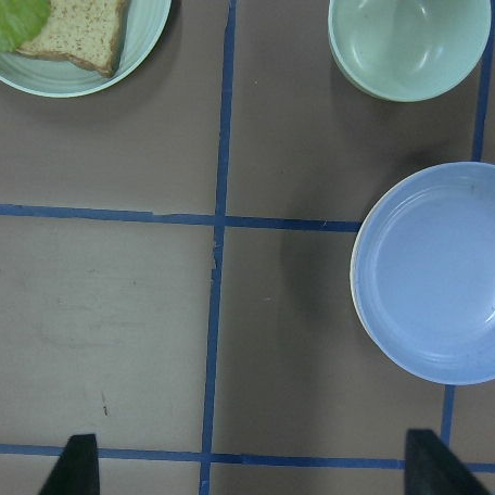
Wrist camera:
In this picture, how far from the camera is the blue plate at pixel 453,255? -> 48.6 cm
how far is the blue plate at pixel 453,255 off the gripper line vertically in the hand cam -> Up 2.7 cm
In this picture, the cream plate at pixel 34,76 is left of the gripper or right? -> Left
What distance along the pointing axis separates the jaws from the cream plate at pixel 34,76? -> 32.4 cm
